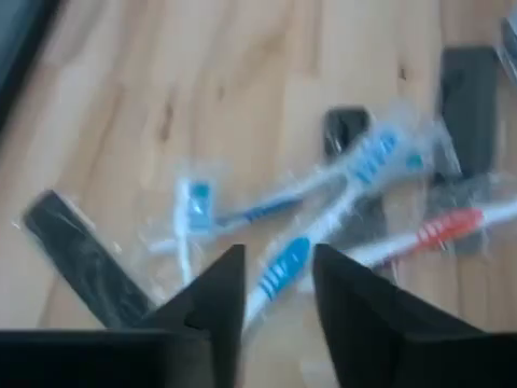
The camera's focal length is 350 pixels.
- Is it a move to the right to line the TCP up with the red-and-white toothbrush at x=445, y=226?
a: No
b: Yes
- b
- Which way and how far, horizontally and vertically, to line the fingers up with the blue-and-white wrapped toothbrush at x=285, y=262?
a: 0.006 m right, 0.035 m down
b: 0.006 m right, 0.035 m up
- a
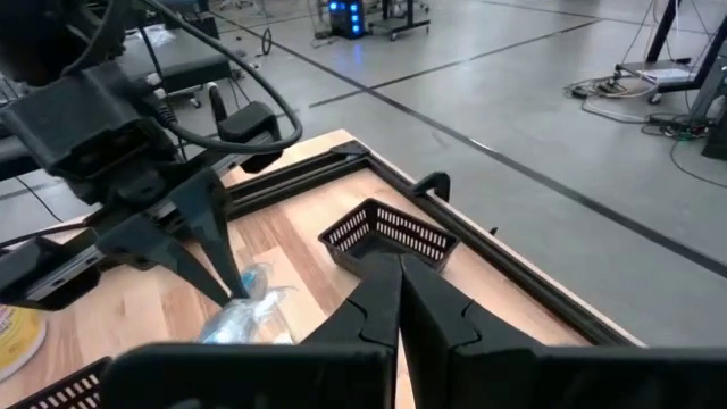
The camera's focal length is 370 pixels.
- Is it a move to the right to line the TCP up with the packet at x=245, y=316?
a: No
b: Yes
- a
